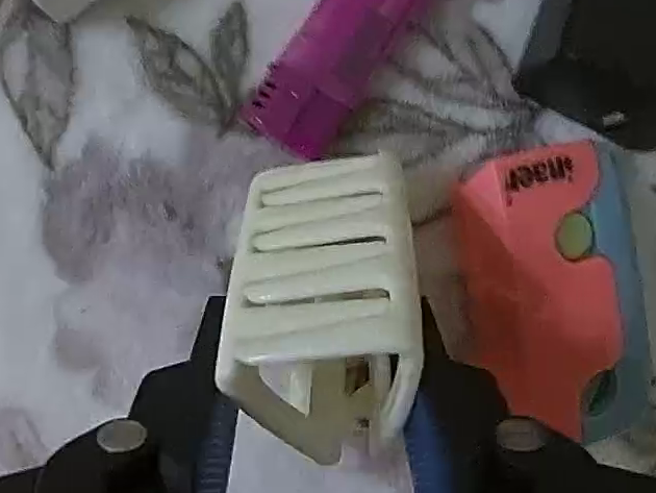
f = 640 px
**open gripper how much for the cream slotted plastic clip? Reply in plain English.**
About 0.030 meters across.

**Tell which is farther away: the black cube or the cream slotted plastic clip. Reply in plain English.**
The black cube is deeper.

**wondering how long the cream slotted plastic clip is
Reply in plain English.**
0.056 meters.

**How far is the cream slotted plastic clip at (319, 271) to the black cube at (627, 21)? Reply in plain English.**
Somewhere around 0.086 meters.

